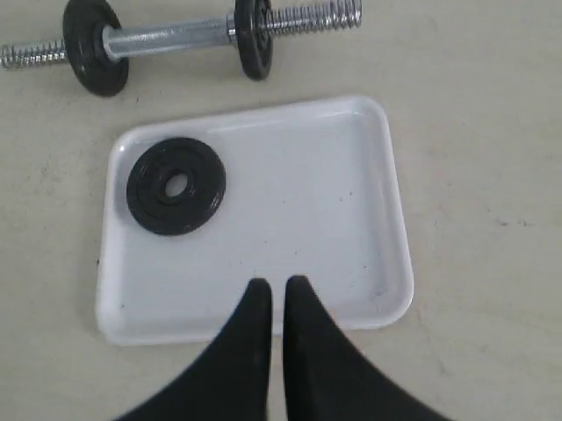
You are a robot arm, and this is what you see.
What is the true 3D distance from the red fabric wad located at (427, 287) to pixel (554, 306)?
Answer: Not in view
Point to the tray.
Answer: (307, 202)
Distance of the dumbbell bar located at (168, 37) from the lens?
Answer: 40.8 centimetres
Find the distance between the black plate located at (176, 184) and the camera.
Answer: 40.7 centimetres
